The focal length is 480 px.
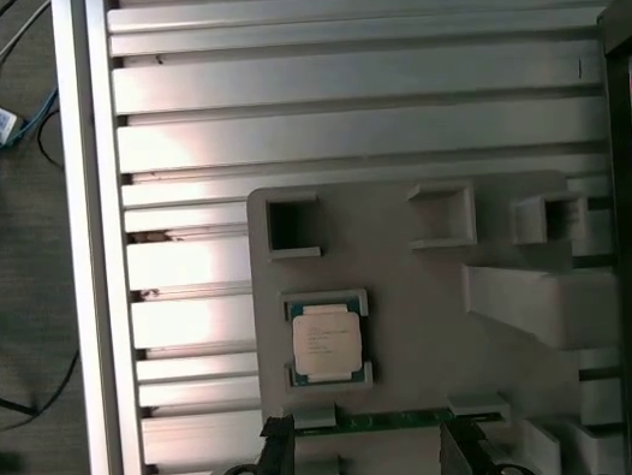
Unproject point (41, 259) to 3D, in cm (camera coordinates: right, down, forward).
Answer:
(-65.0, 5.2, 115.2)

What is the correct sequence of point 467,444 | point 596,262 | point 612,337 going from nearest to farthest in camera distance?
point 467,444
point 612,337
point 596,262

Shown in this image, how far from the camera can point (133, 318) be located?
32.5 cm

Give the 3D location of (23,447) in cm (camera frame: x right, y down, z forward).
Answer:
(-70.0, 50.4, 114.9)

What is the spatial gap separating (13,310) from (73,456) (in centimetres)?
37.6

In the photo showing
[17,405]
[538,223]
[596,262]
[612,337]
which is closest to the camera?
[612,337]

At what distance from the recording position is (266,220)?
0.280 meters

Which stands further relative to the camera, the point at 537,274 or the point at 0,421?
the point at 0,421

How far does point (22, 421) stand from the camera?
1.149 m

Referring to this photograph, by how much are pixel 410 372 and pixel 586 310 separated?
0.514ft

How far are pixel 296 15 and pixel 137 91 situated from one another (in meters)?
0.119

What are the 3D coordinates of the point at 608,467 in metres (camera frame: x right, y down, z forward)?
(0.204, 0.160, 0.313)

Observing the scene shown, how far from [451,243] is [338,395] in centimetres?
12.6

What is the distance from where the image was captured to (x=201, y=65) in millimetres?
327

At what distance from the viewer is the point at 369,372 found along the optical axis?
303 millimetres

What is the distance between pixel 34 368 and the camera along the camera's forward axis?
1148 mm

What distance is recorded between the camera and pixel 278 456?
0.396 ft

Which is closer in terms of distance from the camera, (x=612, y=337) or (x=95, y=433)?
(x=612, y=337)

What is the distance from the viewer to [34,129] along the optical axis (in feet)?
3.800

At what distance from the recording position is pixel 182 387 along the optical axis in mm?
324

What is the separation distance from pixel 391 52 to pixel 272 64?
81 millimetres

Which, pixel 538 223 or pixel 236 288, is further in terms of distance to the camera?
pixel 236 288

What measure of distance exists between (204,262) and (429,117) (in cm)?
18.2
